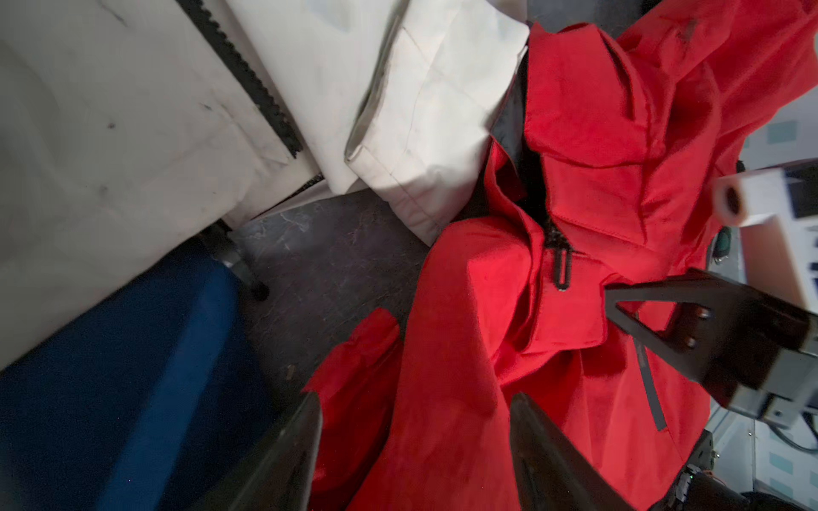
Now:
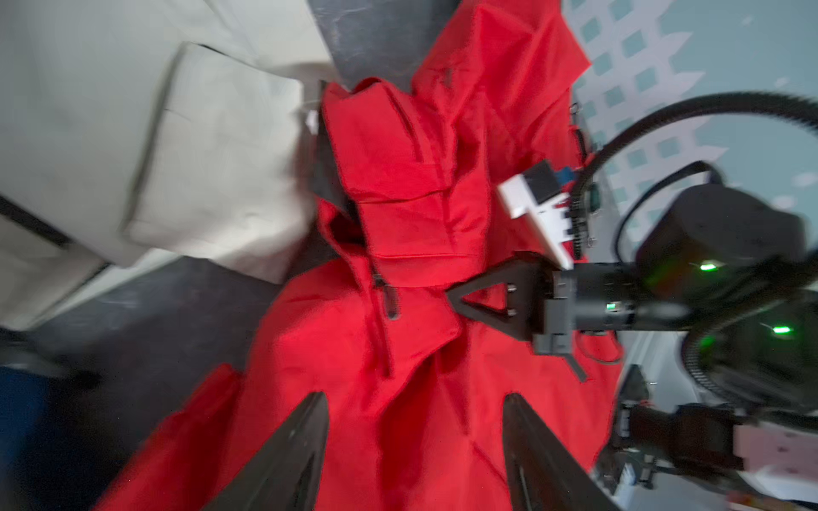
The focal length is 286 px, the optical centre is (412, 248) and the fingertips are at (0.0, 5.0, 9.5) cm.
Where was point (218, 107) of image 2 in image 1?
[443, 38]
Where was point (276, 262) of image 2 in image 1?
[437, 223]
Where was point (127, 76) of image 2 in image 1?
out of view
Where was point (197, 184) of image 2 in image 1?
[407, 118]
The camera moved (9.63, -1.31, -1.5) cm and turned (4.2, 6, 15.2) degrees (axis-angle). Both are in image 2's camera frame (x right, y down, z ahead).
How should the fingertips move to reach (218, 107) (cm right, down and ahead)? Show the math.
In image 1: (443, 38)
Lens distortion: small
Without the rotation = (443, 38) rotated by (-4.2, -6, -15.2) degrees = (362, 71)
Disparity in x = 362 - 218 = 144 px
Pixels from centre = 362 - 412 = -50 px
Depth = (focal length * move right - pixels from centre * move ahead) / disparity = (286 * 9.63 - (-50) * (-1.5)) / 144 = (2754.18 - 75) / 144 = 2679.18 / 144 = 18.6 cm
Right of the camera ~ -12.7 cm
Down from the camera ~ -8.6 cm
Offset = (right, down, depth) - fingertips = (-12.7, -8.6, 18.6) - (0.0, 5.0, 9.5) = (-12.7, -13.6, 9.1) cm
Between the fingers? no
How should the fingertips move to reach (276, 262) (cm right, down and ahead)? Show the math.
In image 1: (437, 223)
Lens distortion: small
Without the rotation = (437, 223) rotated by (-4.2, -6, -15.2) degrees = (403, 242)
Disparity in x = 403 - 276 = 127 px
Pixels from centre = 403 - 412 = -9 px
Depth = (focal length * move right - pixels from centre * move ahead) / disparity = (286 * 9.63 - (-9) * (-1.5)) / 127 = (2754.18 - 13.5) / 127 = 2740.68 / 127 = 21.6 cm
Right of the camera = (x - centre x) * depth / focal length = (276 - 412) * 21.6 / 286 = -10.3 cm
Down from the camera = (y - centre y) * depth / focal length = (262 - 248) * 21.6 / 286 = 1.1 cm
Offset = (right, down, depth) - fingertips = (-10.3, 1.1, 21.6) - (0.0, 5.0, 9.5) = (-10.3, -3.9, 12.1) cm
Between the fingers? no
